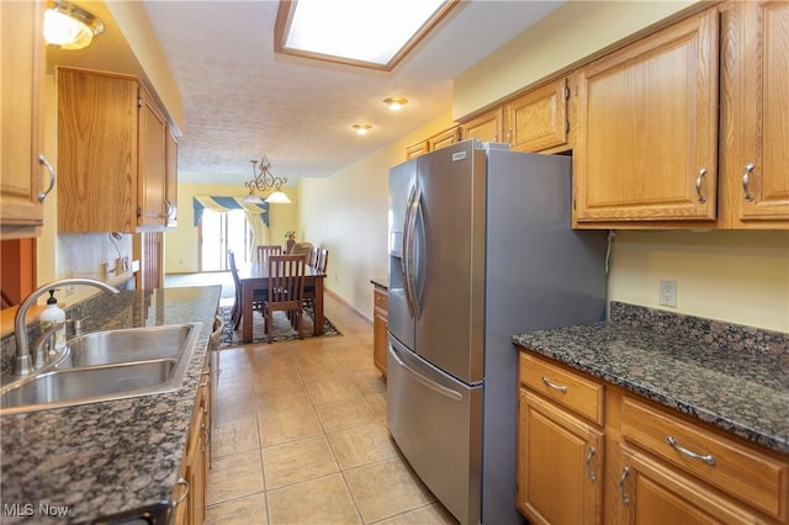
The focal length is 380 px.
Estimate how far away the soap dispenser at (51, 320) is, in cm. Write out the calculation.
Edges: (51, 289), (53, 351)
True size ~ 21.4 cm
Apparent size = sqrt((53 - 51)**2 + (351 - 289)**2) = 62 px
Distance = focal length * true size / apparent size = 380 * 21.4 / 62 = 131.2 cm
